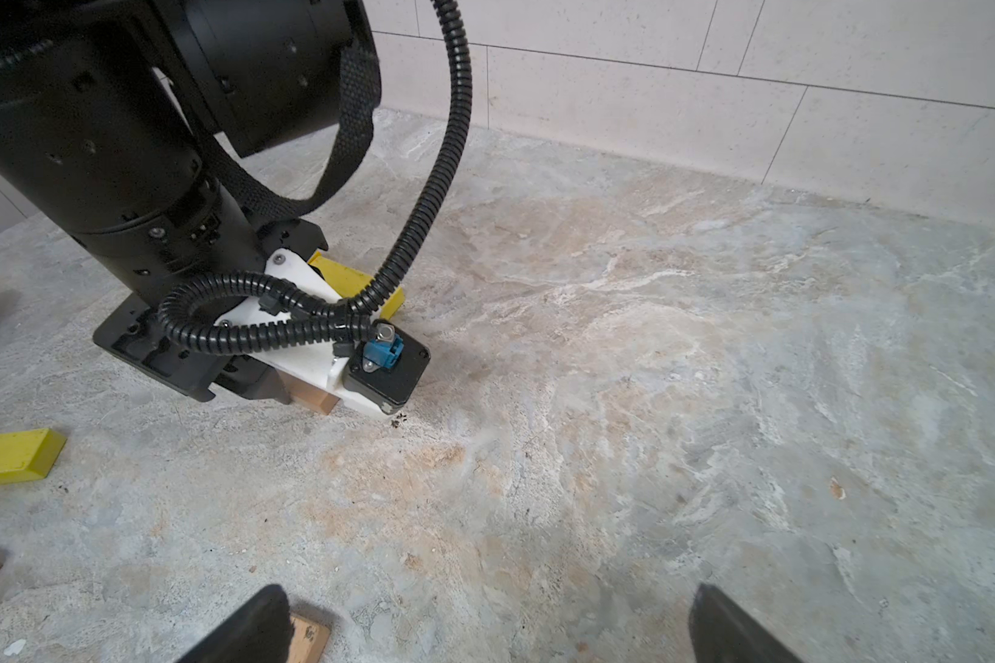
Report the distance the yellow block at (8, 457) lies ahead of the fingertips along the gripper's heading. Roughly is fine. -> About 6 in
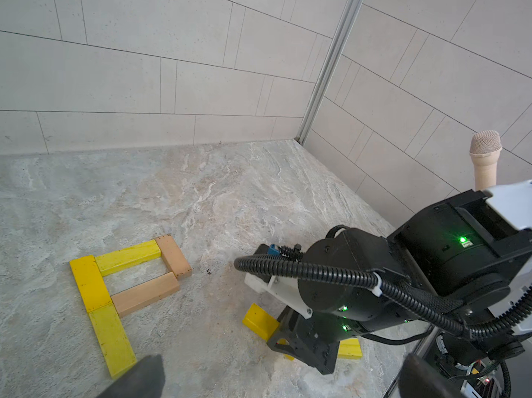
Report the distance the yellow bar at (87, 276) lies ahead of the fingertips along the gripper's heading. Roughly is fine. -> About 9 in
